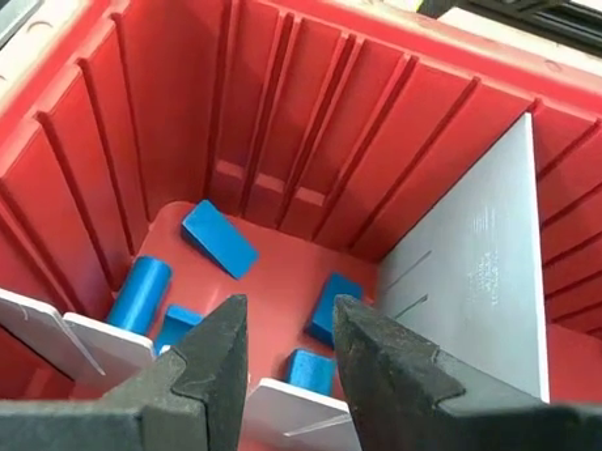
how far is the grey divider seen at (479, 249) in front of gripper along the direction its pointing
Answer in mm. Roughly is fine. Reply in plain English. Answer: To be level with the grey divider seen at (479, 249), the gripper must still advance 103mm.
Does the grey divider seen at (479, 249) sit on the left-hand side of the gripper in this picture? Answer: No
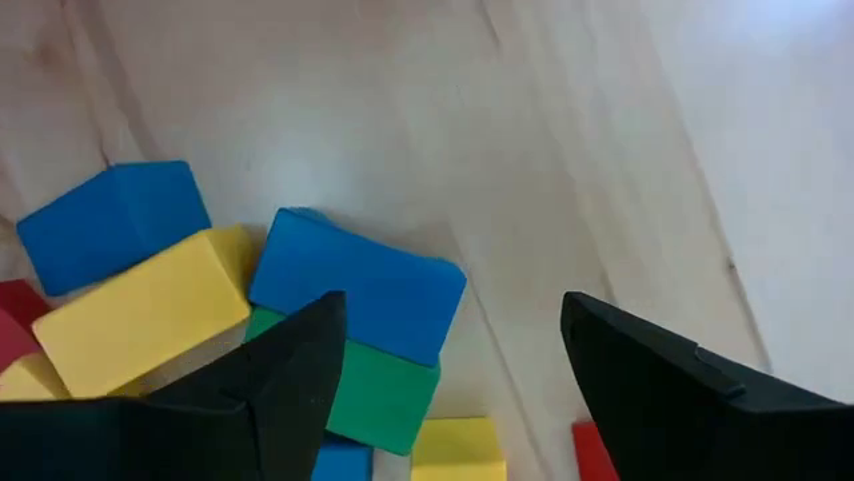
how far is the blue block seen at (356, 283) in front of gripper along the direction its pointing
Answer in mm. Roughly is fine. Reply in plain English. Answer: To be level with the blue block seen at (356, 283), the gripper must still advance 21mm.
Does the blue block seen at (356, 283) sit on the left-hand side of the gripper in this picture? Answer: Yes
